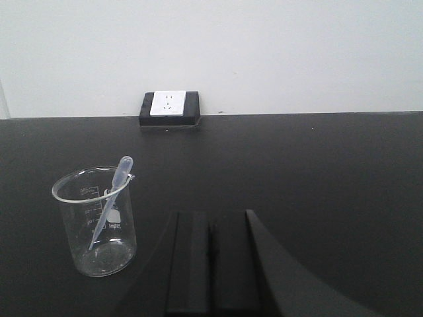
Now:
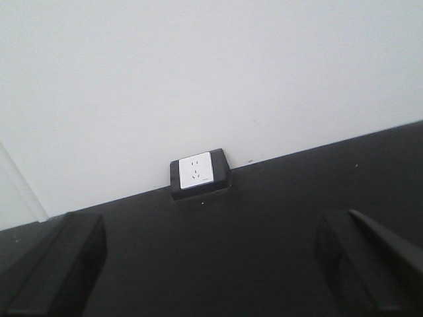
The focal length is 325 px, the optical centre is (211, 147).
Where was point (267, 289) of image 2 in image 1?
[207, 185]
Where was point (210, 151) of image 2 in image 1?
[186, 91]
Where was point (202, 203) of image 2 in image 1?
[166, 130]
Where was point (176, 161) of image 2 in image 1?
[152, 92]
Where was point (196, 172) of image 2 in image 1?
[168, 104]
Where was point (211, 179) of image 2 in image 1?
[181, 113]
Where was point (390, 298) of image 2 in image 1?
on the gripper
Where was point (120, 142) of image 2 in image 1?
[104, 59]
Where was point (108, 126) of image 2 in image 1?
[97, 40]
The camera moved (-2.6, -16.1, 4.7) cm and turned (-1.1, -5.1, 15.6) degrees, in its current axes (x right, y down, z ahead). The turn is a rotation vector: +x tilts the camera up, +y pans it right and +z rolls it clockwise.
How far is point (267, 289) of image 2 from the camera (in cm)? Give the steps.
In image 1: (207, 185)
Lens distortion: small
With the camera's turn undone = (207, 185) rotated by (1.1, 5.1, -15.6) degrees = (245, 175)
Shift in y = 175 − 289 = -114 px
Pixels from centre = 175 − 147 = 28 px
Depth = (focal length × move down − pixels from centre × move ahead) / shift = (325 × (-16.1) − 28 × 4.7) / (-114) = (-5232.5 − 131.6) / (-114) = -5364.1 / (-114) = 47.1 cm
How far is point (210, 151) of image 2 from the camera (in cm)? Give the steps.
In image 1: (186, 91)
Lens distortion: small
With the camera's turn undone = (186, 91) rotated by (1.1, 5.1, -15.6) degrees = (200, 90)
Shift in y = 90 − 151 = -61 px
Pixels from centre = 90 − 147 = -57 px
Depth = (focal length × move down − pixels from centre × move ahead) / shift = (325 × (-16.1) − (-57) × 4.7) / (-61) = (-5232.5 − (-267.9)) / (-61) = -4964.6 / (-61) = 81.4 cm
